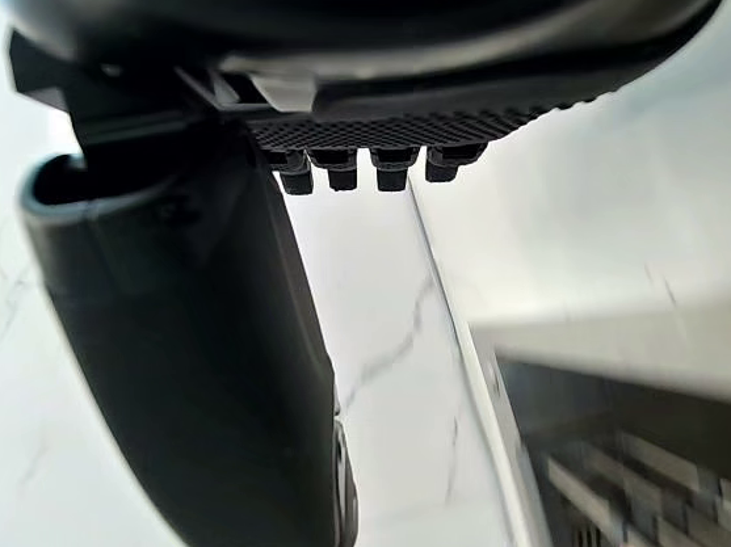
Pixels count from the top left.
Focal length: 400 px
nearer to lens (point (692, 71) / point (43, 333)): point (692, 71)
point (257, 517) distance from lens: 62mm
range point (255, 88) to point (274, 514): 64mm
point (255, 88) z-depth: 57mm
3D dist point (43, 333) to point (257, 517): 558mm
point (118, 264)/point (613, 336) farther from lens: point (613, 336)
